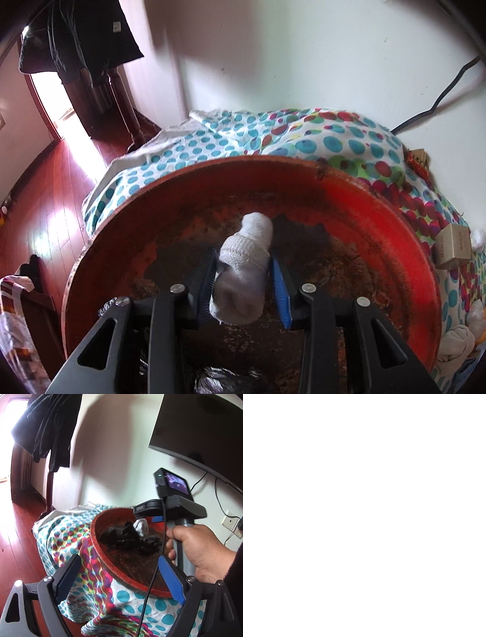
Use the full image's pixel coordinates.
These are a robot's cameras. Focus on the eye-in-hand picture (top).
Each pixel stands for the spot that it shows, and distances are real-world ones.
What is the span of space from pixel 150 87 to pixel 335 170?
1.13 meters

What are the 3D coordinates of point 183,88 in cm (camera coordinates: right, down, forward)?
(-23.2, -47.1, 61.3)

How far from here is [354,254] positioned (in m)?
0.15

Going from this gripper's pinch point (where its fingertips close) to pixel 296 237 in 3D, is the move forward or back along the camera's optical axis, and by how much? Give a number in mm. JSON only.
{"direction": "forward", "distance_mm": 31}

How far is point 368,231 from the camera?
15.3 centimetres

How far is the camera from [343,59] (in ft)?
0.70

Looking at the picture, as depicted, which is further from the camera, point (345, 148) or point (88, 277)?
point (345, 148)

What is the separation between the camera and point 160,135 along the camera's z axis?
0.47 m

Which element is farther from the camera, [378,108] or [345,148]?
[378,108]

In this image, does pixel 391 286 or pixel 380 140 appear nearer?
pixel 391 286

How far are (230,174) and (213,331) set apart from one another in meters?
0.13

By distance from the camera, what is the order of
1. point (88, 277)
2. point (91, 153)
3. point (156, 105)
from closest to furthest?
point (88, 277)
point (156, 105)
point (91, 153)

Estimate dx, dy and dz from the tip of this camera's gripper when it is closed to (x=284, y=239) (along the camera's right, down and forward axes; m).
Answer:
(0.035, -0.007, 0.030)

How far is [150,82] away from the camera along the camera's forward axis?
0.79 m

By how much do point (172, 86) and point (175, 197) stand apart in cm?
77.2

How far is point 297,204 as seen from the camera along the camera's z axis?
17.6cm

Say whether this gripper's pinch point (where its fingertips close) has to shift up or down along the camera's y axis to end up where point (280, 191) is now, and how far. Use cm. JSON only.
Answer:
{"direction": "up", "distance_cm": 5.0}

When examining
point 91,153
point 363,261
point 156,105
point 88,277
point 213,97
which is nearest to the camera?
point 88,277

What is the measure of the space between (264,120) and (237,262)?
372mm

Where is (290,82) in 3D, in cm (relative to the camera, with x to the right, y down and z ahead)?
(10.3, -26.4, 32.8)

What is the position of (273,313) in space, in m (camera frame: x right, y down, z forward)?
(0.024, 0.083, 0.126)

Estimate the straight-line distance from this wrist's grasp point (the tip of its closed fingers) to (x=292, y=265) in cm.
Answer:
4.6

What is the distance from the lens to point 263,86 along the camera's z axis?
0.39 metres

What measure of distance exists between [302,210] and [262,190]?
44 mm

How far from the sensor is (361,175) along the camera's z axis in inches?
7.48

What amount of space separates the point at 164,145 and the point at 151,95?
75.0cm

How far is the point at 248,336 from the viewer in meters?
0.12
